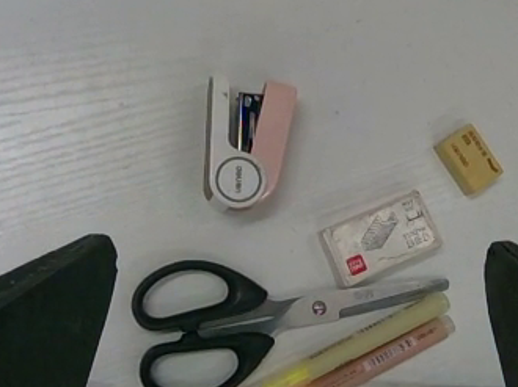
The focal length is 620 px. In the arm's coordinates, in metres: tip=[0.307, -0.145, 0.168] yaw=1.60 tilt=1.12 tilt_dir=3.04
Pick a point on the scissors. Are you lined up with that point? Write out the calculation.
Scissors: pixel (239, 326)
Where the gripper would land, going straight down: (222, 280)
Error right in the image ≈ 0.008 m
Error up in the image ≈ -0.021 m
Image right, in the arm's axes = (cos(yaw), sin(yaw)) = (cos(1.60), sin(1.60)) = (-0.029, 1.000)
Image up, in the arm's axes = (-sin(yaw), cos(yaw)) = (-1.000, -0.029)
Move = error right × image right + error up × image up = 0.008 × (-0.029, 1.000) + (-0.021) × (-1.000, -0.029) = (0.021, 0.009) m
New position = tip + move = (0.307, -0.145) + (0.021, 0.009) = (0.328, -0.136) m
Distance to move = √(0.021² + 0.009²) = 0.023 m
Lined up (within 0.02 m)? 0.023 ≥ 0.02, so no
